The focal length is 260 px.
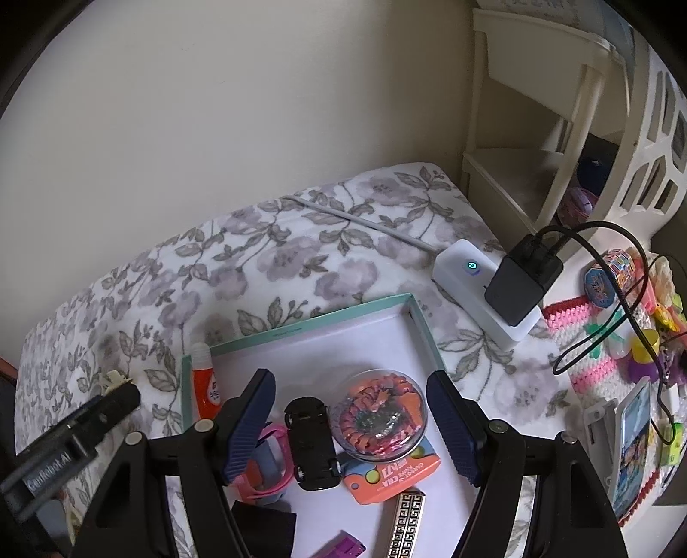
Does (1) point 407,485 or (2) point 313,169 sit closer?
(1) point 407,485

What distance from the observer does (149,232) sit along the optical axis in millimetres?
342

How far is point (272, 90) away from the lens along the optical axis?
0.812 ft

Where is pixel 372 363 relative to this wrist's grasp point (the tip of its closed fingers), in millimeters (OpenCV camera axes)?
(19, 16, 93)

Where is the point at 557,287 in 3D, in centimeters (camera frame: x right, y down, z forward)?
(23.2, -1.7, 22.5)

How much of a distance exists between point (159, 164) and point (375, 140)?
32.5 cm

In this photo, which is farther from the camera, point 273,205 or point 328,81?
point 273,205

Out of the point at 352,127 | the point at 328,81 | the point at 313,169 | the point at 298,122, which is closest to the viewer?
the point at 328,81

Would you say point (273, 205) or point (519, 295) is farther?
point (273, 205)

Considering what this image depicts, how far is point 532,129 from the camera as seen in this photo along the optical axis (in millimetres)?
344

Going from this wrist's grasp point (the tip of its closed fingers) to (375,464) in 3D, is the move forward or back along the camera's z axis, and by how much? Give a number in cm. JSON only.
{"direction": "forward", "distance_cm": 3.4}

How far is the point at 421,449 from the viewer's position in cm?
16.6

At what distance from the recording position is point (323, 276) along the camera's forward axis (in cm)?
27.7

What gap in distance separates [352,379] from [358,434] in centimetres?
4.5

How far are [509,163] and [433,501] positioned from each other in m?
0.55

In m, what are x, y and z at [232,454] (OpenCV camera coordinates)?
(-0.036, 0.047, 0.066)

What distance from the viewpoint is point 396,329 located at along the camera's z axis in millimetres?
236

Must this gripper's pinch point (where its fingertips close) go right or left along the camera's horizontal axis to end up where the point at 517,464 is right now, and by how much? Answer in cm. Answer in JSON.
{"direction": "right", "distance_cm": 4.4}

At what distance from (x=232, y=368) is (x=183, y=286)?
0.15 m

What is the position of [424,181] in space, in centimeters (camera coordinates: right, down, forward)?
(10.9, -17.3, 34.1)

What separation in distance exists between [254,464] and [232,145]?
374 millimetres

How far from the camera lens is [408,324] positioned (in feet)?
0.78

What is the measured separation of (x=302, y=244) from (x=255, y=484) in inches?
10.06

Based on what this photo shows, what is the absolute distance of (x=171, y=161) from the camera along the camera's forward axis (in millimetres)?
274

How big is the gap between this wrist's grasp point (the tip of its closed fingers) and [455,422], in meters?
0.06

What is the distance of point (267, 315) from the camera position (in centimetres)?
26.1

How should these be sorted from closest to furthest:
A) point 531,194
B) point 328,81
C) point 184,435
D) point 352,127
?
1. point 184,435
2. point 328,81
3. point 352,127
4. point 531,194
